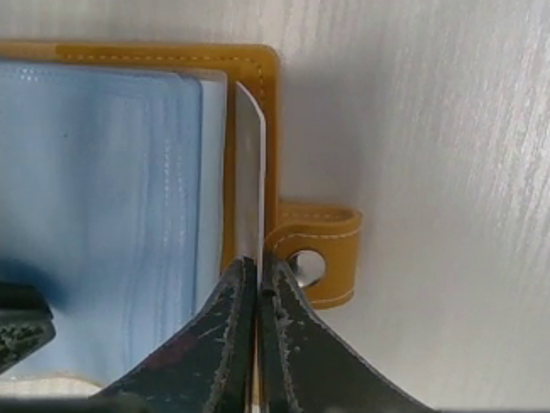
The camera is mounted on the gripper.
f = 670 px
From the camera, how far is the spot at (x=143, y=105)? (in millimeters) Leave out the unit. 163
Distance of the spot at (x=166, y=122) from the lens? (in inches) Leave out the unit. 6.4
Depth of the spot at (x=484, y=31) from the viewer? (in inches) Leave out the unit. 6.0
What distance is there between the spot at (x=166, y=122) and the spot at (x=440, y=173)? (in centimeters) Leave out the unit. 6.9
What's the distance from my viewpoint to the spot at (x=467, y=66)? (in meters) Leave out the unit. 0.155
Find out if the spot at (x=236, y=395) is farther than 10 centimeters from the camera no
